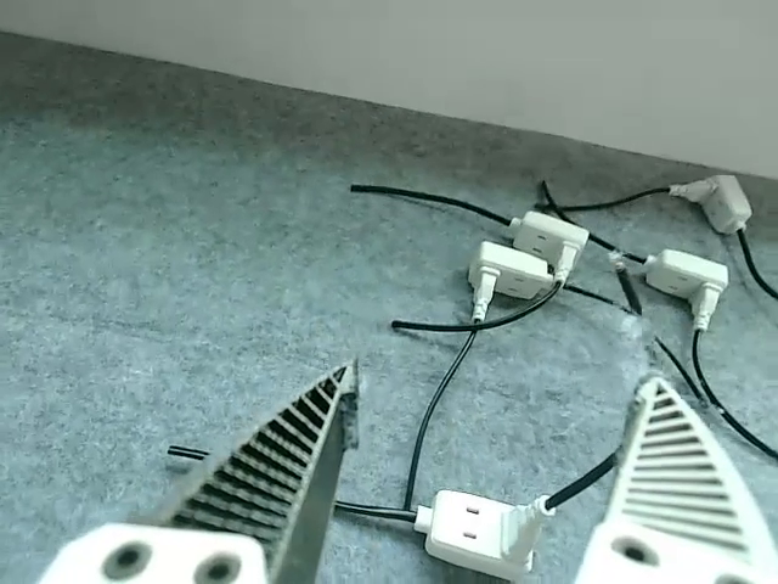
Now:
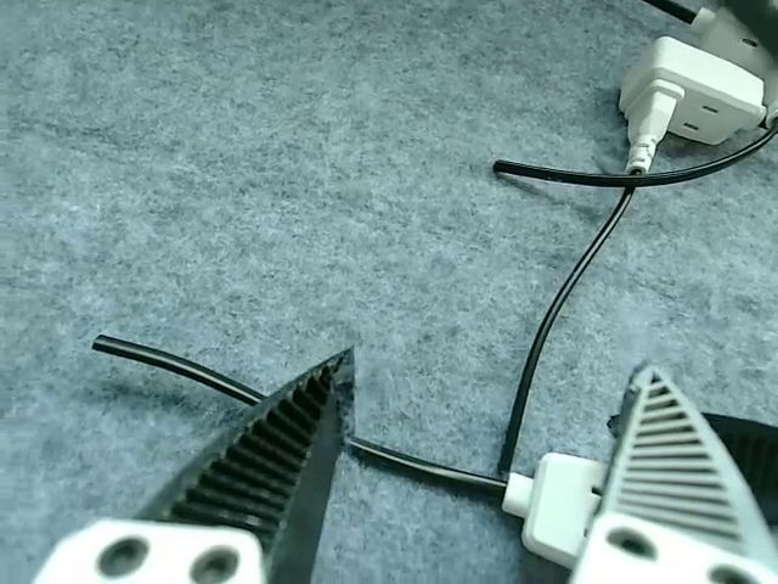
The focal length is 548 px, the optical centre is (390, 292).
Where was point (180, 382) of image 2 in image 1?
hidden
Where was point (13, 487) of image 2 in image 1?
hidden
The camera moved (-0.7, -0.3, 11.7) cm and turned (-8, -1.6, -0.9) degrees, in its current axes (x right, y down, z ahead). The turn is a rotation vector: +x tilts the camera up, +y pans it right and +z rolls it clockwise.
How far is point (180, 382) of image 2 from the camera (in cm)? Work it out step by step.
Same point in image 1: hidden, so can't triangulate
Depth ≈ 17.5 cm
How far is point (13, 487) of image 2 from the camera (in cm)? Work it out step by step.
Same point in image 1: hidden, so can't triangulate
Depth ≈ 15.5 cm
